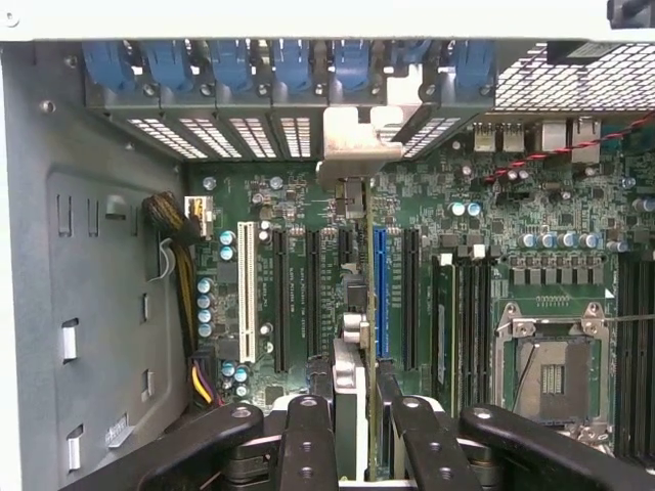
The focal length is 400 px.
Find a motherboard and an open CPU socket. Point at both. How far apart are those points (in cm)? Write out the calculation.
Motherboard: at (308, 205), depth ≈ 25.5 cm
Open CPU socket: at (553, 369), depth ≈ 26.2 cm
Difference in the image plane ≈ 19.2 cm
Depth difference = 26.2 − 25.5 = 0.7 cm
Straight-line distance = √(difference in the image plane² + depth difference²) = √(19.2² + 0.7²) = 19.2 cm
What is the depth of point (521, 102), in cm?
20.8
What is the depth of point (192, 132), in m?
0.179
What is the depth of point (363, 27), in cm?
10.5
